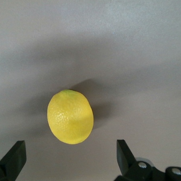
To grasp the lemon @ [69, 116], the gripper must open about 6.4 centimeters.
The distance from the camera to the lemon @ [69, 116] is 20.1 centimeters.
